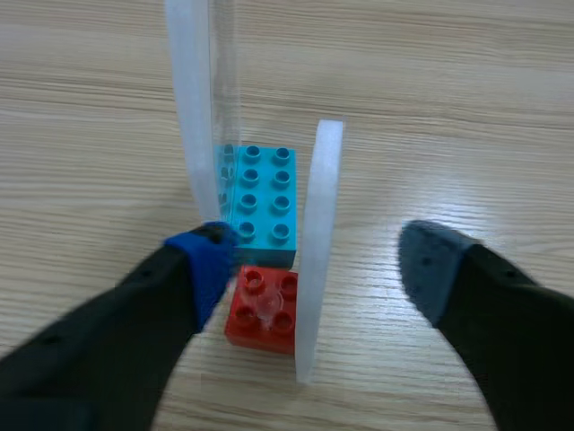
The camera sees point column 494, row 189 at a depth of 21.2 cm.
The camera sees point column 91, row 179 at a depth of 20.7 cm.
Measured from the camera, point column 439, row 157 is 22.4 cm away.
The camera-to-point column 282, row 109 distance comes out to 24.3 cm.
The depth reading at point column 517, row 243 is 19.2 cm.
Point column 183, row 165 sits 21.4 cm from the camera.
